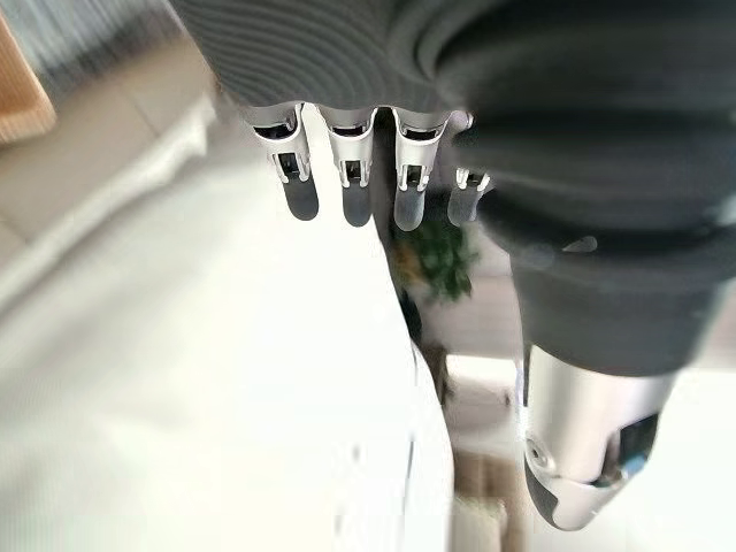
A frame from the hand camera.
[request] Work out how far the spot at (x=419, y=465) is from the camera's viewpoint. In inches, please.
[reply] 38 inches from the camera.
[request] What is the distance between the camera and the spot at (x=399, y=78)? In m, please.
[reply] Around 0.07 meters.
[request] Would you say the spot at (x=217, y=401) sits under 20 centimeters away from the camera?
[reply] no
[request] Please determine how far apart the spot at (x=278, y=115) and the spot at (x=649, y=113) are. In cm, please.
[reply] Close to 10 centimeters.
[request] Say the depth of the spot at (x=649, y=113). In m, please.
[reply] Its depth is about 0.04 meters.
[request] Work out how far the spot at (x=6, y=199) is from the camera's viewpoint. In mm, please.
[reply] Close to 345 millimeters.
